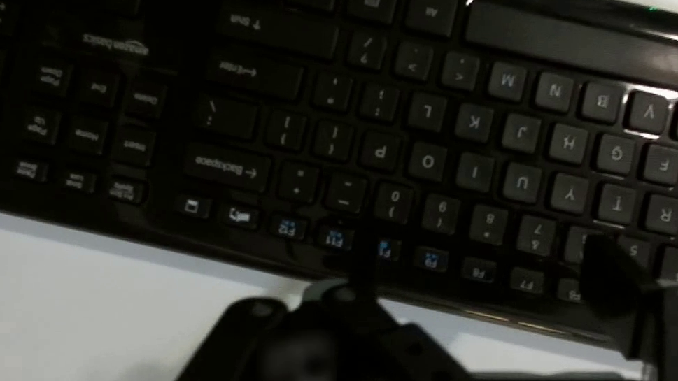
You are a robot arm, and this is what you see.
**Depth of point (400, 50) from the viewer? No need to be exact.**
Estimated at 20 centimetres.

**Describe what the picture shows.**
A black Amazon Basics keyboard appears upside down on a white surface, with dark gripper parts in the foreground.

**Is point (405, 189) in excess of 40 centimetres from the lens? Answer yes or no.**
no

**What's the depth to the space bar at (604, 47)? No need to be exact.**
Approximately 20 centimetres.

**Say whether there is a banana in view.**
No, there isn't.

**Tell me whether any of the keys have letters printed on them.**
Yes, many do.

